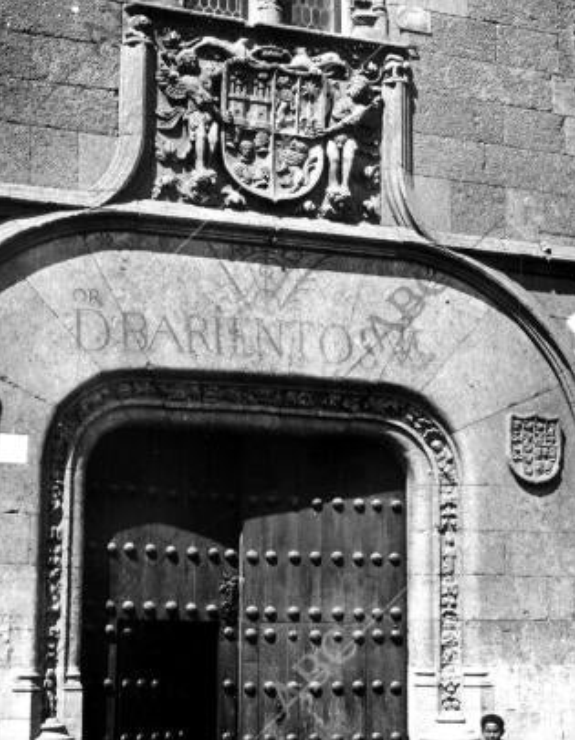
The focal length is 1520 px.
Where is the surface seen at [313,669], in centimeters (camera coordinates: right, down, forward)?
(16, 194, 990)

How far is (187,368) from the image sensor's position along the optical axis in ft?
31.0

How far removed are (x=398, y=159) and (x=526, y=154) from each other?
107 cm

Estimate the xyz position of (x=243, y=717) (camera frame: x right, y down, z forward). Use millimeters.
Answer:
(-280, 2207, 9713)

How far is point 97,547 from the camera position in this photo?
941cm

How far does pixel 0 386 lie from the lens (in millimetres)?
8944

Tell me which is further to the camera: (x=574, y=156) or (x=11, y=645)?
(x=574, y=156)

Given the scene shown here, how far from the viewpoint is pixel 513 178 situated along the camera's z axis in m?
10.7

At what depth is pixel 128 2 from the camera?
31.5ft

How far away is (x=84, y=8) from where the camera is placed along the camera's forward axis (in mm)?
9523

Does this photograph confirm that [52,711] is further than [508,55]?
No

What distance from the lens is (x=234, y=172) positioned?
32.0 feet

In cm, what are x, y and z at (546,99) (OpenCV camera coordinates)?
(185, -193, 1084)

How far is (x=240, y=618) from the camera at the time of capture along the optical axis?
32.0 feet

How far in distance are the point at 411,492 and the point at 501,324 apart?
1.31 metres

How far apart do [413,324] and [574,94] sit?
2.24 metres

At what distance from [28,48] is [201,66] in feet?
3.73

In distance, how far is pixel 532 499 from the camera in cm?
1031

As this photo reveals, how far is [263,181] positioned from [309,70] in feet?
2.80

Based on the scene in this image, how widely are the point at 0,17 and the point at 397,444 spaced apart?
377cm
